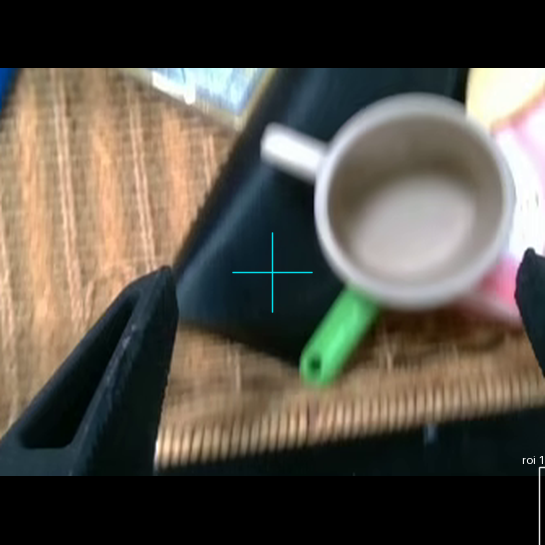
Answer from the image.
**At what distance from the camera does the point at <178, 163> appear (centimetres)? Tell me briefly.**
That's 22.1 centimeters.

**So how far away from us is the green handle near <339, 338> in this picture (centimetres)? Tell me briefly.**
18.2 centimeters, roughly.

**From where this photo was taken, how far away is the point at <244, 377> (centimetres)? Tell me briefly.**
I'd say 21.2 centimeters.

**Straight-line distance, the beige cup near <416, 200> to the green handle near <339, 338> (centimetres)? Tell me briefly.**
It comes to 5.5 centimeters.

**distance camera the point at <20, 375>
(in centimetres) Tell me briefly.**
Somewhere near 21.0 centimeters.

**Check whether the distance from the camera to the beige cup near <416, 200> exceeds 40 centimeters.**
no

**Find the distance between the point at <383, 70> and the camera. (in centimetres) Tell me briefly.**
It's 19.1 centimeters away.

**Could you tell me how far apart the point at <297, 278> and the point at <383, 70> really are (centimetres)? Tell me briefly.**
They're about 8.2 centimeters apart.

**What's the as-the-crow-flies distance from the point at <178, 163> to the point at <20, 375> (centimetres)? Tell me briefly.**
Best guess: 10.5 centimeters.

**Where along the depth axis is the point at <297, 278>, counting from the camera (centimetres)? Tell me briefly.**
Roughly 18.5 centimeters from the viewpoint.

